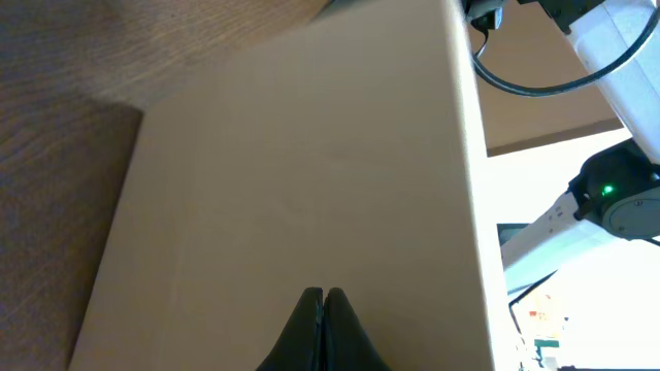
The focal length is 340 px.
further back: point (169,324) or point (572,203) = Point (572,203)
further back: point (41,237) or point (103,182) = Point (103,182)
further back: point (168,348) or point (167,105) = Point (167,105)
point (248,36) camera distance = 16.0 inches
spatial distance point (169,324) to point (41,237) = 4.0 inches
